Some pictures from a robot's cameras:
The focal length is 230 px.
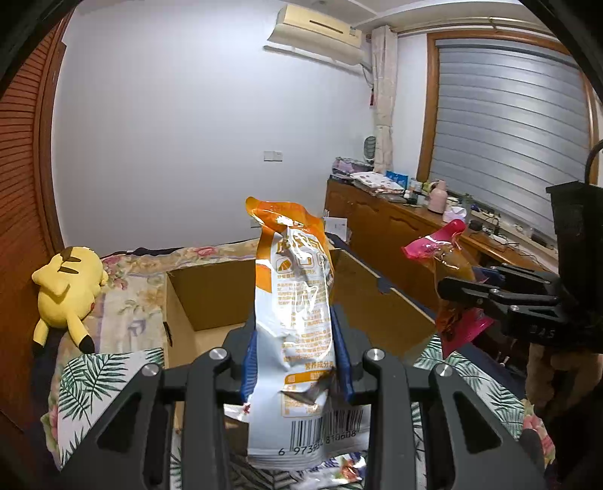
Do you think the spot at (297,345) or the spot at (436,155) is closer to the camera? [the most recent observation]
the spot at (297,345)
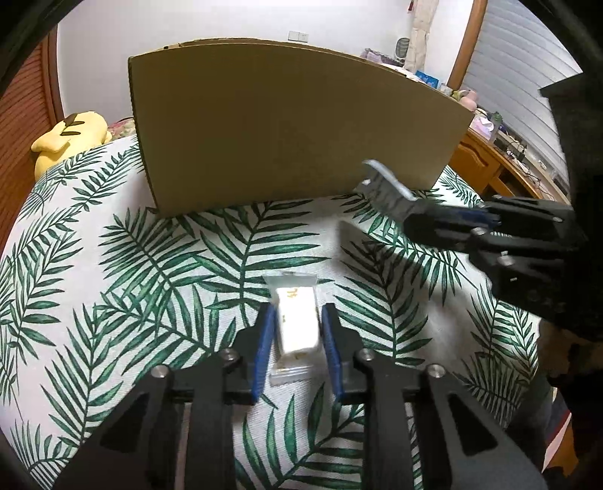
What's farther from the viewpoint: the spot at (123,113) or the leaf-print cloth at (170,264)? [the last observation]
the spot at (123,113)
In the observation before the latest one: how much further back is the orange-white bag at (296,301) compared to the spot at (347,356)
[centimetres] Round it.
4 cm
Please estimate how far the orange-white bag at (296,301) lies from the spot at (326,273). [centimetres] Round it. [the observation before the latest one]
3 cm
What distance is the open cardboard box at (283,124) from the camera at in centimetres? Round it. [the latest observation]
13 cm
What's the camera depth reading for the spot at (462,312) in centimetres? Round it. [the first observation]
15 cm
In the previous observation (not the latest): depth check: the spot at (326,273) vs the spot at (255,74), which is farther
the spot at (255,74)
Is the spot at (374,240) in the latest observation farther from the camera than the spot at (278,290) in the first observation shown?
yes
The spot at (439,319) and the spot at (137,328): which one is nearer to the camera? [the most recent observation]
the spot at (137,328)
